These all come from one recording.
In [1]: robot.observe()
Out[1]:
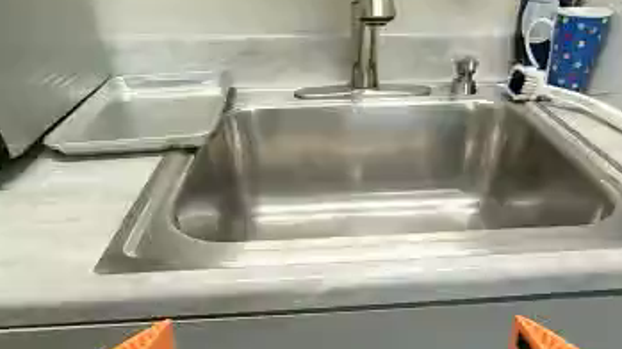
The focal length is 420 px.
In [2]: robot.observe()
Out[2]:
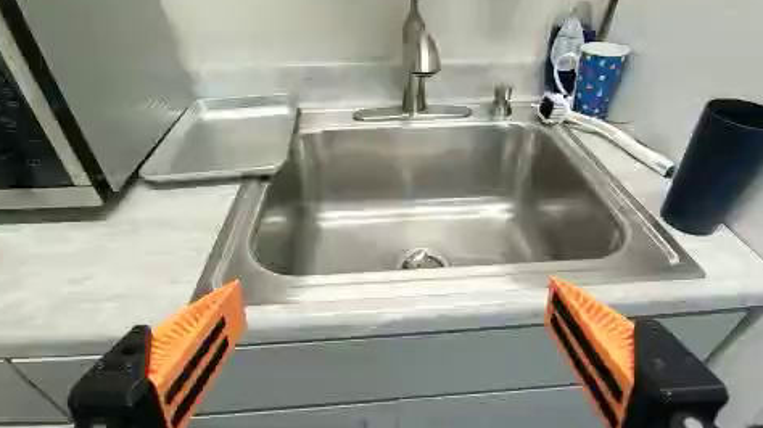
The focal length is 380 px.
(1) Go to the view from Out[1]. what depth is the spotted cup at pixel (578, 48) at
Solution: About 70.4 cm.
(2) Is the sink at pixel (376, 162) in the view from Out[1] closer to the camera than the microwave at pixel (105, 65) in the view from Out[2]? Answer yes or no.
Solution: No.
